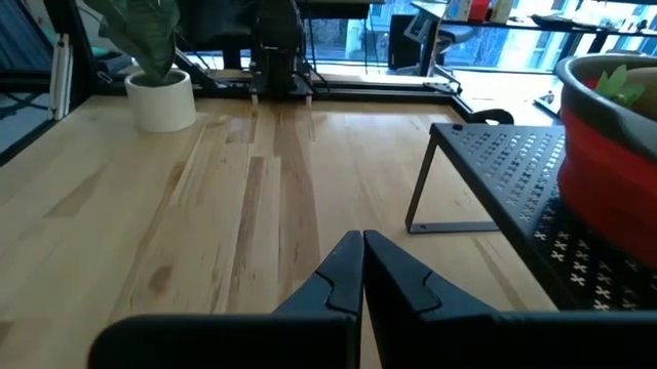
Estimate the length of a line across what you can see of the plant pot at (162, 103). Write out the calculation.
Real size ≈ 9.4 cm
Edges: (131, 105), (193, 95)
Apparent size = √((193 − 131)² + (105 − 95)²) = 63 px
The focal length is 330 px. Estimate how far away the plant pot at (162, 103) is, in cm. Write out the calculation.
Depth = focal length × real size / apparent size = 330 × 9.4 / 63 = 49.2 cm
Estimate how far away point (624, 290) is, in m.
0.166
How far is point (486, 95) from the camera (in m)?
3.248
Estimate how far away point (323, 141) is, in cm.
55.2
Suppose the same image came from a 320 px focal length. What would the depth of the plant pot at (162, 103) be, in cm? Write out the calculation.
Depth = focal length × real size / apparent size = 320 × 9.4 / 63 = 47.7 cm
